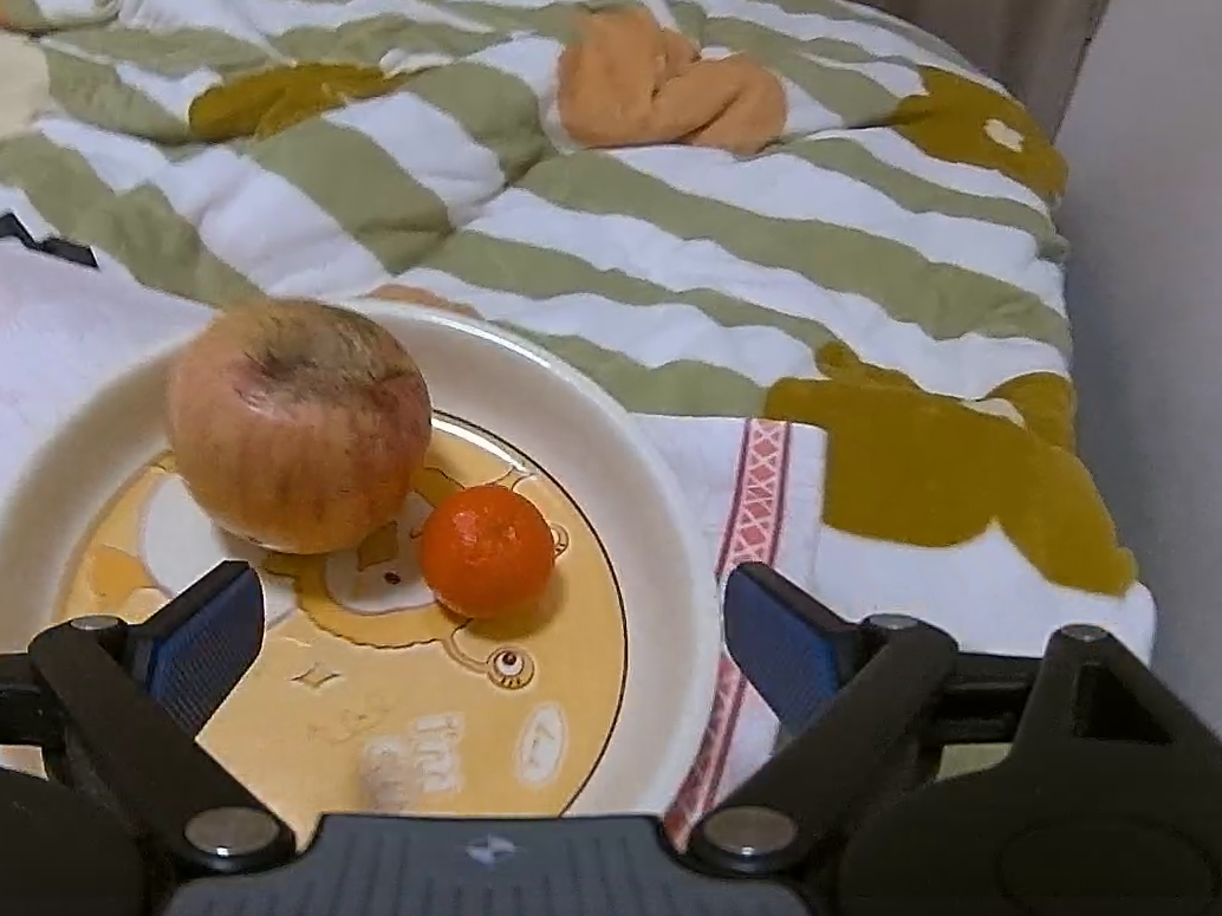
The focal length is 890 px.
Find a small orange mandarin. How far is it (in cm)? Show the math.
Pixel: (486, 551)
Endpoints: (426, 517), (548, 592)
Size in the image = √((548 − 426)² + (592 − 517)²) = 143 px
True size ≈ 3.9 cm
Distance = focal length × true size / size in the image = 890 × 3.9 / 143 = 24.3 cm
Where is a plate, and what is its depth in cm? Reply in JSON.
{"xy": [50, 467], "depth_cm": 23.9}
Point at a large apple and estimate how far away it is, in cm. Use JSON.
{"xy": [297, 424], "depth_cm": 21.2}
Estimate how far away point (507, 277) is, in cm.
63.0
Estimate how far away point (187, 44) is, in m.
0.796
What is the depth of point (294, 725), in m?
0.219
